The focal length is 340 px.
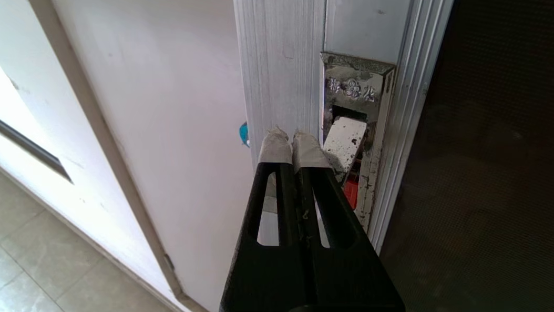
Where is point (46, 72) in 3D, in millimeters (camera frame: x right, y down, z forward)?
(-540, -195, 766)

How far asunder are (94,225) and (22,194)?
1011 mm

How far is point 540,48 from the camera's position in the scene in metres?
0.265

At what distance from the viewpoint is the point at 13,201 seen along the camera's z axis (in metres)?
2.067

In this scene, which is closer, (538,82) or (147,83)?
(538,82)

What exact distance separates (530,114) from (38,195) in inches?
93.48

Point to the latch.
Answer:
[355,138]

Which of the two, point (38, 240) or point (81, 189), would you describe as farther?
point (38, 240)

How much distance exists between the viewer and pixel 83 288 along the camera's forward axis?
5.361ft

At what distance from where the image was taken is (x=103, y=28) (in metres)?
0.578

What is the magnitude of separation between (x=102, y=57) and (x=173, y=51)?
237 millimetres

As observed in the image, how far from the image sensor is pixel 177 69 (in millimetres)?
521

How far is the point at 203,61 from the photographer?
0.473 meters

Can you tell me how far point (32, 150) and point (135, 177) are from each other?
3.334 feet

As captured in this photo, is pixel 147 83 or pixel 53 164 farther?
pixel 53 164

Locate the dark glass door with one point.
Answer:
[502,149]

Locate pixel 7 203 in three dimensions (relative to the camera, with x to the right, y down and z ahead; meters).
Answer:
(-1.702, 0.298, 2.054)

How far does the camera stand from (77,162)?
1.055 metres

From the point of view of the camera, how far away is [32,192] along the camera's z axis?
6.656ft
